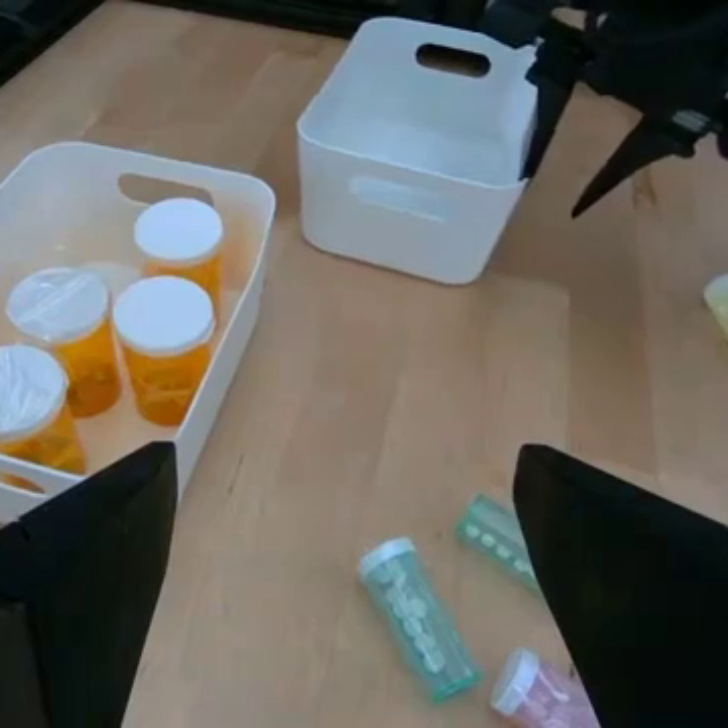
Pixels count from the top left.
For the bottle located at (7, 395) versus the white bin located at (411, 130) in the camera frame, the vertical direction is down.
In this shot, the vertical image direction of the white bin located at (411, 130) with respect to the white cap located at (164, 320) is up.
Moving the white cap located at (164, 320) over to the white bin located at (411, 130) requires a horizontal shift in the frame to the right.
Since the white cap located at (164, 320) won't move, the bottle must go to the right in the image to meet it.
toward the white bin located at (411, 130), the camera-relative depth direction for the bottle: farther
